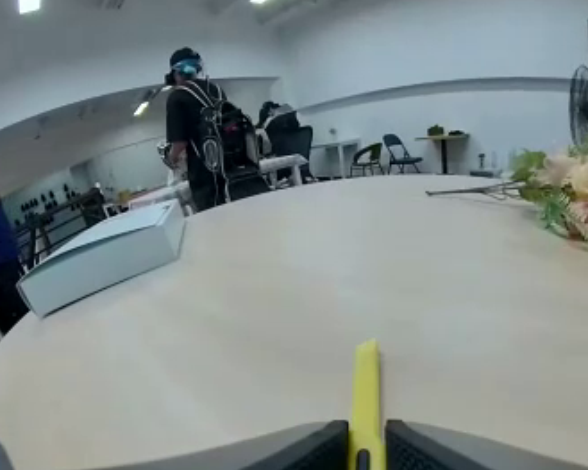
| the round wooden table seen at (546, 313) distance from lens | 0.4 feet |
